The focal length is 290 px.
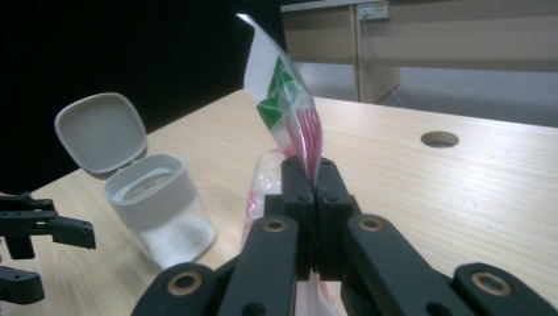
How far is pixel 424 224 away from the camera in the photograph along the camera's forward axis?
0.971ft

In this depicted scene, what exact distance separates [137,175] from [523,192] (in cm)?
41.6

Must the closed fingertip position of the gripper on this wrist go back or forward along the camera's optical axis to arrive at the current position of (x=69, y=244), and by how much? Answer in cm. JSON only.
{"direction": "forward", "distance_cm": 14.0}

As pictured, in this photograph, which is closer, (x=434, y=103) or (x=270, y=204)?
(x=270, y=204)

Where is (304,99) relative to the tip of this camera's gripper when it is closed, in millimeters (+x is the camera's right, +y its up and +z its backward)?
(2, 31, -8)

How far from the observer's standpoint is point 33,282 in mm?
194

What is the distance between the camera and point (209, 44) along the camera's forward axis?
1.15 metres

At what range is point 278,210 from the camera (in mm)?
85

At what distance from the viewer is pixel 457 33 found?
1.39 m

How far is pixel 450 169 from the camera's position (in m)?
0.36

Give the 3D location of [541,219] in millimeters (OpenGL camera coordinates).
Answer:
(254, -59, -275)

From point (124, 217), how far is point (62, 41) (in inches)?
32.25

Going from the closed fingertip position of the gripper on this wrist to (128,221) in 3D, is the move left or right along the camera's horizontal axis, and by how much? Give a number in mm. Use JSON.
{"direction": "left", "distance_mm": 148}

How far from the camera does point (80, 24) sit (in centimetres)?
83.4

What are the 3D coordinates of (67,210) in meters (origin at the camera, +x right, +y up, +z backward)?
(-0.334, -0.083, -0.450)

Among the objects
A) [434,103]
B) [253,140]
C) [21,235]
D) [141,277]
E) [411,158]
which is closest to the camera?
[21,235]

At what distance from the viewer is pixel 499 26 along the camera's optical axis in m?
1.27

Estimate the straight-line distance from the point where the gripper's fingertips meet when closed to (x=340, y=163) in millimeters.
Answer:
312

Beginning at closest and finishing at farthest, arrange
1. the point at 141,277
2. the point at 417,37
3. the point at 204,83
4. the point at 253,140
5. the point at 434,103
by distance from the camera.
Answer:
the point at 141,277 < the point at 253,140 < the point at 204,83 < the point at 417,37 < the point at 434,103

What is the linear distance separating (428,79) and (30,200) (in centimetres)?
246.6

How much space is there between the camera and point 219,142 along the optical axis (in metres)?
0.54

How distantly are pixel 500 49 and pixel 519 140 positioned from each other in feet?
4.15

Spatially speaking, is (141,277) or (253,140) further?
(253,140)

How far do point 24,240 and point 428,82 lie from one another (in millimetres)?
2423

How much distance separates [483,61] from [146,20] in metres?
1.50

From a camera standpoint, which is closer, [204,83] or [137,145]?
[137,145]

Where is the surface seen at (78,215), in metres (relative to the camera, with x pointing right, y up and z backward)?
(-0.305, -0.087, -0.433)
